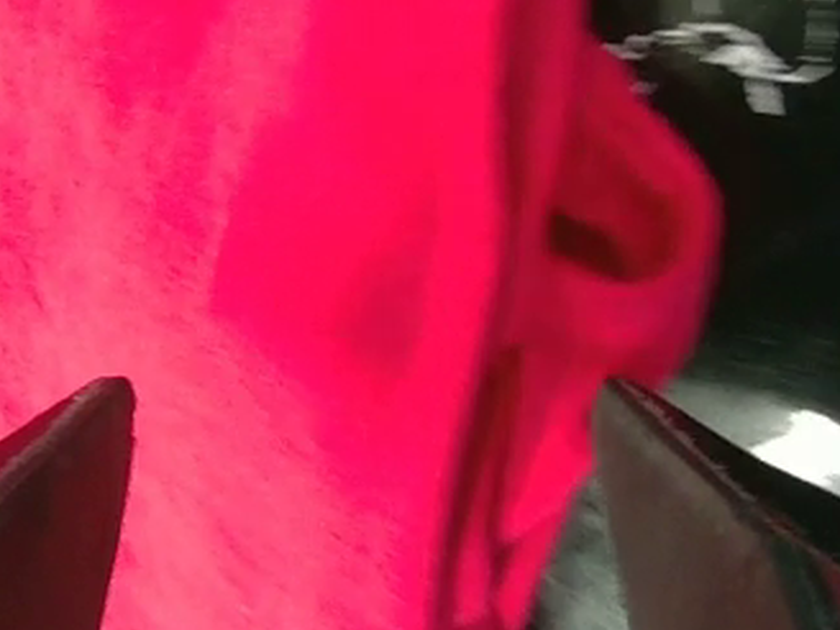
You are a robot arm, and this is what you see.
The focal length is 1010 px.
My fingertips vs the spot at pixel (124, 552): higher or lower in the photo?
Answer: higher
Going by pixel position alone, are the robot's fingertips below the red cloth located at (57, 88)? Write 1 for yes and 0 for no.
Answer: 1
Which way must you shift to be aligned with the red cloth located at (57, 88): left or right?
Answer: left
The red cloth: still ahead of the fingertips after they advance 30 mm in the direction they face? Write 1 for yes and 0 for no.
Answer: 1
